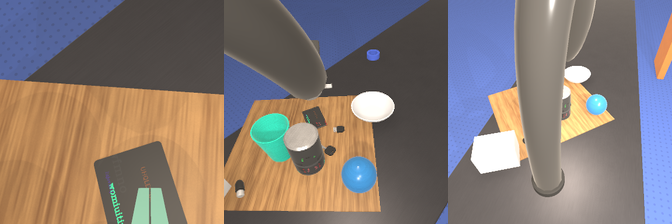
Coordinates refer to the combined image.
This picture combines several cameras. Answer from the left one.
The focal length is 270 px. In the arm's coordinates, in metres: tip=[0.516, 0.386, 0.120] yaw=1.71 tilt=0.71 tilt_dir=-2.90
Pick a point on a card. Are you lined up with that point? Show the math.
Card: pixel (134, 175)
Spot straight below the gripper: (160, 199)
Gap right in the picture ≈ -0.018 m
Gap up in the picture ≈ 0.017 m
Picture right, in the arm's axes = (cos(yaw), sin(yaw)) = (cos(1.71), sin(1.71)) = (-0.139, 0.990)
Picture up, in the arm's axes = (-sin(yaw), cos(yaw)) = (-0.990, -0.139)
Move = gap right · picture right + gap up · picture up = -0.018 · (-0.139, 0.990) + 0.017 · (-0.990, -0.139) = (-0.014, -0.020) m
Goal = tip + move = (0.516, 0.386) + (-0.014, -0.020) = (0.502, 0.366) m
Length of the move = √((-0.014)² + (-0.020)²) = 0.024 m
Lined up (within 0.02 m)? 0.024 ≥ 0.02, so no
